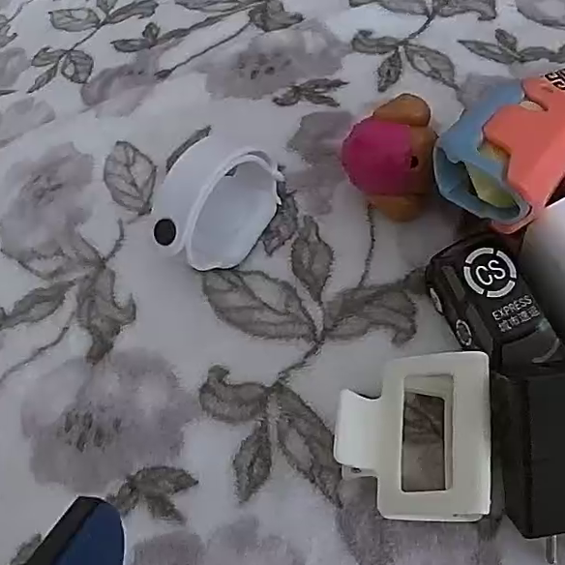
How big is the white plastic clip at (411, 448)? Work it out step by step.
True span ~ 5.3 cm
Endpoints: (409, 357), (414, 519)
Span in pixels = sqrt((414 - 409)**2 + (519 - 357)**2) = 162 px
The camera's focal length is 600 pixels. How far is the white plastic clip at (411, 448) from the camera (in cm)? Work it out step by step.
Depth = focal length * true span / span in pixels = 600 * 5.3 / 162 = 19.6 cm
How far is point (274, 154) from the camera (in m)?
0.26
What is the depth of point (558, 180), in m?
0.20
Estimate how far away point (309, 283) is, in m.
0.23
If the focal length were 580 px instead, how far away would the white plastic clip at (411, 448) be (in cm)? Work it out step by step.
Depth = focal length * true span / span in pixels = 580 * 5.3 / 162 = 19.0 cm
